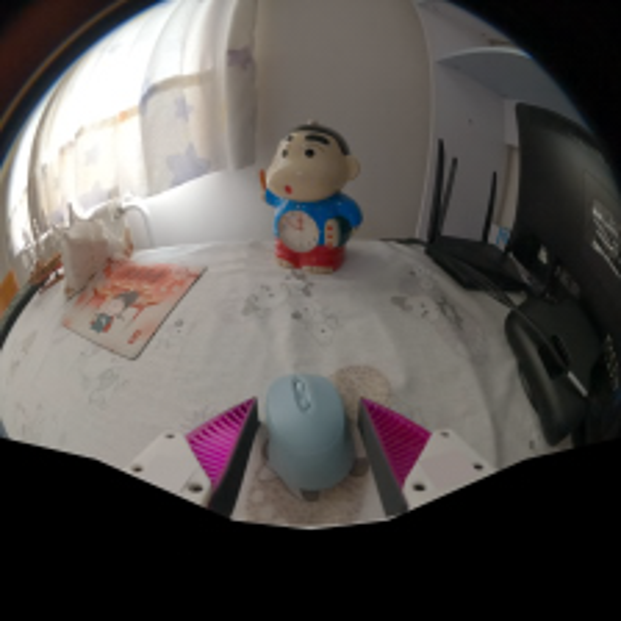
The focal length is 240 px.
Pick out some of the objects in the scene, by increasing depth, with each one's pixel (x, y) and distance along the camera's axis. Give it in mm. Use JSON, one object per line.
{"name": "cartoon boy figurine clock", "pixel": [309, 170], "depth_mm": 255}
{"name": "orange mouse pad", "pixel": [123, 309], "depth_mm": 290}

